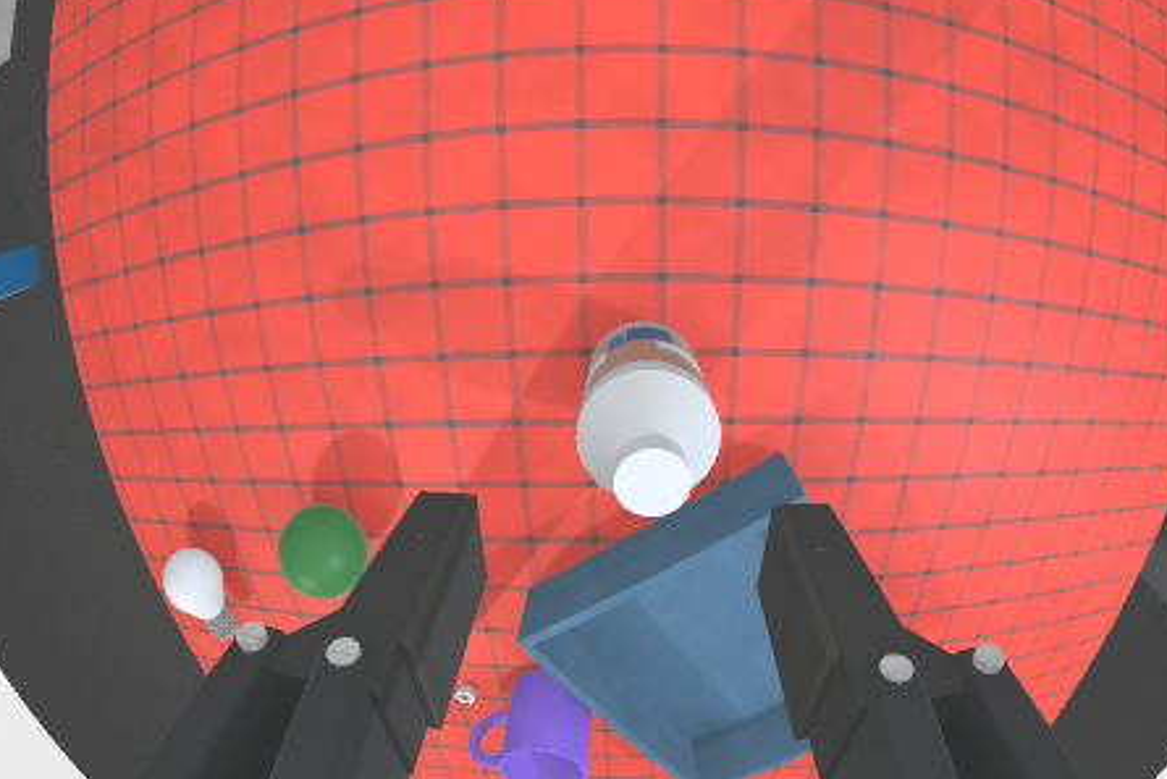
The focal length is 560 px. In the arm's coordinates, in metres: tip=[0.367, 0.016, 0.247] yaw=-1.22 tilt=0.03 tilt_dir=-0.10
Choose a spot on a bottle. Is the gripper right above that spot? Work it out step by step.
Bottle: at (646, 418)
Spot straight below the gripper: (625, 304)
Error right in the image ≈ 0.009 m
Error up in the image ≈ -0.025 m
Image right, in the arm's axes = (cos(yaw), sin(yaw)) = (cos(-1.22), sin(-1.22)) = (0.344, -0.939)
Image up, in the arm's axes = (-sin(yaw), cos(yaw)) = (0.939, 0.344)
Move = error right * image right + error up * image up = 0.009 * (0.344, -0.939) + (-0.025) * (0.939, 0.344) = (-0.020, -0.017) m
Target = tip + move = (0.367, 0.016) + (-0.020, -0.017) = (0.347, -0.001) m
Length of the move = sqrt((-0.020)^2 + (-0.017)^2) = 0.026 m
Lined up (within 0.02 m)? 0.026 >= 0.02, so no
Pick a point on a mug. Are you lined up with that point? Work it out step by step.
Mug: at (538, 727)
Spot straight below the gripper: (625, 304)
Error right in the image ≈ -0.059 m
Error up in the image ≈ -0.299 m
Image right, in the arm's axes = (cos(yaw), sin(yaw)) = (cos(-1.22), sin(-1.22)) = (0.344, -0.939)
Image up, in the arm's axes = (-sin(yaw), cos(yaw)) = (0.939, 0.344)
Move = error right * image right + error up * image up = -0.059 * (0.344, -0.939) + (-0.299) * (0.939, 0.344) = (-0.301, -0.047) m
Target = tip + move = (0.367, 0.016) + (-0.301, -0.047) = (0.066, -0.031) m
Length of the move = sqrt((-0.301)^2 + (-0.047)^2) = 0.305 m
Lined up (within 0.02 m)? 0.305 >= 0.02, so no
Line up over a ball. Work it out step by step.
Ball: at (321, 552)
Spot straight below the gripper: (625, 304)
Error right in the image ≈ -0.196 m
Error up in the image ≈ -0.145 m
Image right, in the arm's axes = (cos(yaw), sin(yaw)) = (cos(-1.22), sin(-1.22)) = (0.344, -0.939)
Image up, in the arm's axes = (-sin(yaw), cos(yaw)) = (0.939, 0.344)
Move = error right * image right + error up * image up = -0.196 * (0.344, -0.939) + (-0.145) * (0.939, 0.344) = (-0.204, 0.134) m
Target = tip + move = (0.367, 0.016) + (-0.204, 0.134) = (0.163, 0.150) m
Length of the move = sqrt((-0.204)^2 + 0.134^2) = 0.244 m
Lined up before the move (within 0.02 m)? 0.244 >= 0.02, so no
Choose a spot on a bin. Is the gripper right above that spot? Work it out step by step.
Bin: at (677, 636)
Spot straight below the gripper: (625, 304)
Error right in the image ≈ 0.047 m
Error up in the image ≈ -0.253 m
Image right, in the arm's axes = (cos(yaw), sin(yaw)) = (cos(-1.22), sin(-1.22)) = (0.344, -0.939)
Image up, in the arm's axes = (-sin(yaw), cos(yaw)) = (0.939, 0.344)
Move = error right * image right + error up * image up = 0.047 * (0.344, -0.939) + (-0.253) * (0.939, 0.344) = (-0.221, -0.131) m
Target = tip + move = (0.367, 0.016) + (-0.221, -0.131) = (0.146, -0.115) m
Length of the move = sqrt((-0.221)^2 + (-0.131)^2) = 0.257 m
Lined up (within 0.02 m)? 0.257 >= 0.02, so no
